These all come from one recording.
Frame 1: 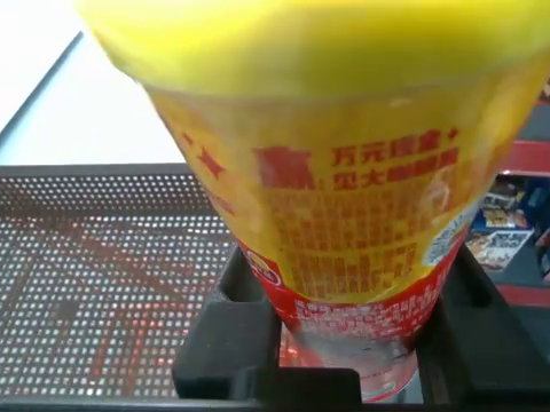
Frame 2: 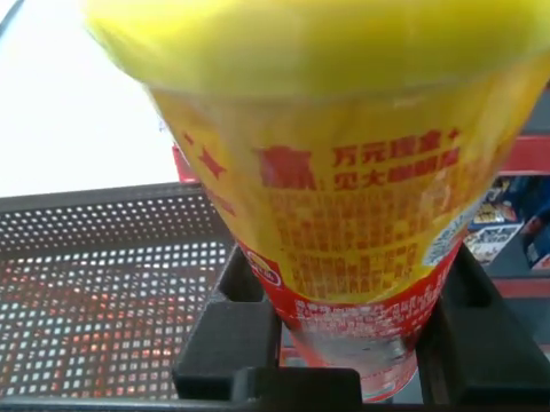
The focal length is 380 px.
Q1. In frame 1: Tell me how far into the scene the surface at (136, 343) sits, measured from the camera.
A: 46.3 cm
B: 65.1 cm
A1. A

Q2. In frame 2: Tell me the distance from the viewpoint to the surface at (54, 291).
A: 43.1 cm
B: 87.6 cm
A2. A

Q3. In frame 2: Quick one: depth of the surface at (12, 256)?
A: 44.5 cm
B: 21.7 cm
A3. A

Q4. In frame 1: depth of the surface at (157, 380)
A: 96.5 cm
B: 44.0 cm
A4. B

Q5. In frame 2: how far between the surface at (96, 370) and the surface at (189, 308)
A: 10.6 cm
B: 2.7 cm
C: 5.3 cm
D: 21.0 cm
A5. A

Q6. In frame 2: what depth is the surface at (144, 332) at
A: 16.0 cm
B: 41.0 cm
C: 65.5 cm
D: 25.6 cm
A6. B

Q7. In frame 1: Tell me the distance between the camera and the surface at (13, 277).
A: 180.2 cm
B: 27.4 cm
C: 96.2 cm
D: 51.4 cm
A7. D

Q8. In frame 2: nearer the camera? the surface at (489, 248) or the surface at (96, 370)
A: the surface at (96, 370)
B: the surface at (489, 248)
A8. A

